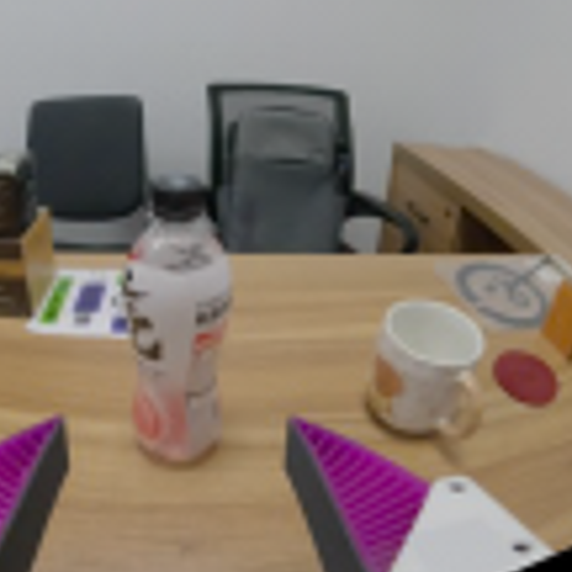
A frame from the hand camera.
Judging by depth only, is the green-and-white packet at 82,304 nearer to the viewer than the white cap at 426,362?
no
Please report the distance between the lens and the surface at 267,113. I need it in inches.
44.3
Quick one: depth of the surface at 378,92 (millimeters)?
1657
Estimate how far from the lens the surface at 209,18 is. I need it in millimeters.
1386
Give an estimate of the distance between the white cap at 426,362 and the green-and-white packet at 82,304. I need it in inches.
14.6
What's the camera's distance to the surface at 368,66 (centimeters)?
159.6
